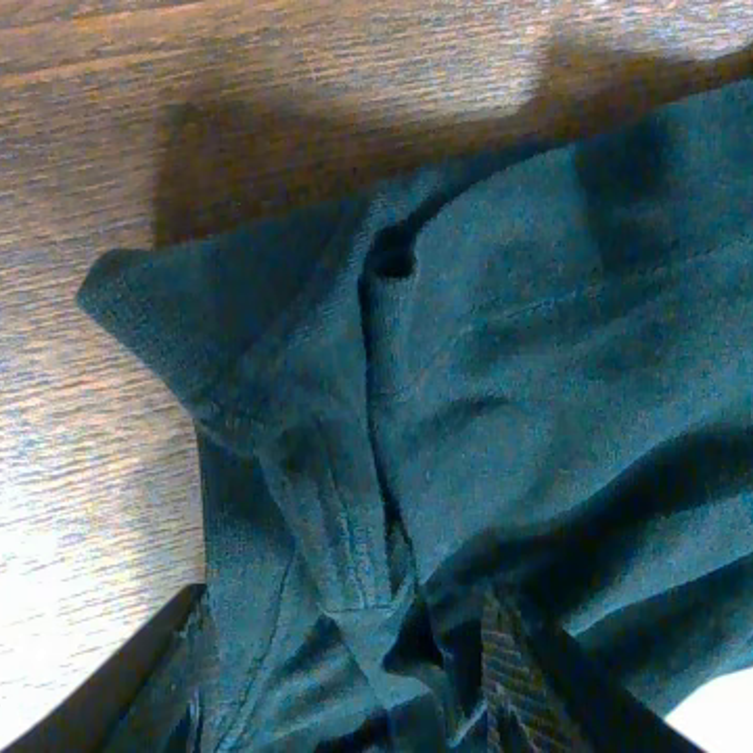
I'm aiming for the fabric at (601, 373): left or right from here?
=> Right
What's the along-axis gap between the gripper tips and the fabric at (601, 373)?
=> About 5.6cm
